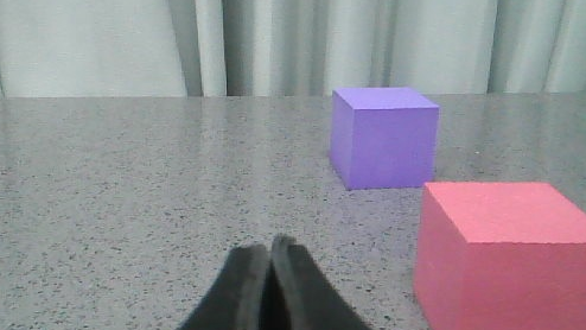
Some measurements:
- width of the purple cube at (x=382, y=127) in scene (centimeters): 7.9
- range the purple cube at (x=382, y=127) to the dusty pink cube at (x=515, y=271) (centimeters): 18.4
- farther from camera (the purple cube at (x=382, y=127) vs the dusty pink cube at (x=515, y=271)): purple cube
